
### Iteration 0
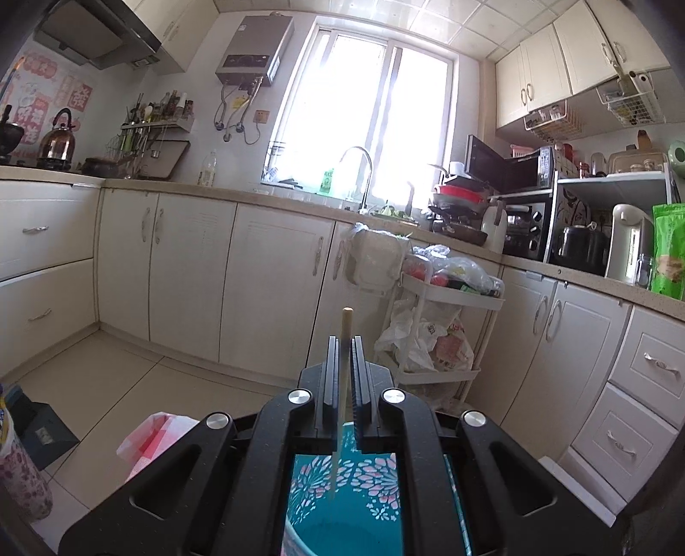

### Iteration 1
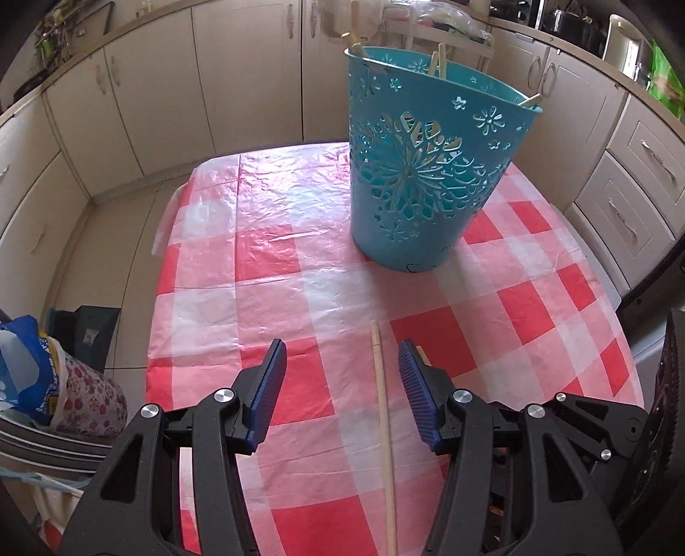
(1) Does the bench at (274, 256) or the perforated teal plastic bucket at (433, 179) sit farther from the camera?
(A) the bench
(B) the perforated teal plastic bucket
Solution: A
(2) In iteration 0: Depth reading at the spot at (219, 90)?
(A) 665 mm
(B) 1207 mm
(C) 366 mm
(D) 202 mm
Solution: B
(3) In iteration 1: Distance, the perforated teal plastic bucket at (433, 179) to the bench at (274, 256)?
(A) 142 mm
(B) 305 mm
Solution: A
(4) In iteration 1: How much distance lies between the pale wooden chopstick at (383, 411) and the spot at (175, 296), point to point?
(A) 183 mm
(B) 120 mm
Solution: A
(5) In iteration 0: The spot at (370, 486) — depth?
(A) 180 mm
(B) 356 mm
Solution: A
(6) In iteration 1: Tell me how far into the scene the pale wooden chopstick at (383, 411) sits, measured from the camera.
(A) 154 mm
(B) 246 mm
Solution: A
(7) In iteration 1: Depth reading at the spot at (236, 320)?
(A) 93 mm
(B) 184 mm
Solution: B
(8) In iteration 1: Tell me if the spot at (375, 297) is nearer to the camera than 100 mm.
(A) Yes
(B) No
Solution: B
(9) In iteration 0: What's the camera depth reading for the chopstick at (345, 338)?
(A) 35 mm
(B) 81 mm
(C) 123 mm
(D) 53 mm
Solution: C
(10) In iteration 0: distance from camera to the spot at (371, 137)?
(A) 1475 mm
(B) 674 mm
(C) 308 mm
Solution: A
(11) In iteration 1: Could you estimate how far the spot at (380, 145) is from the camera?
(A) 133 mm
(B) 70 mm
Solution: A
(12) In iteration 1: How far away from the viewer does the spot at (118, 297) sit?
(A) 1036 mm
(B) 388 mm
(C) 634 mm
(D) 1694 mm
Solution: C
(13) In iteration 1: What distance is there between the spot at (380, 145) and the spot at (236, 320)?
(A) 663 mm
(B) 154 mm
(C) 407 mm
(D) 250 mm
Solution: B
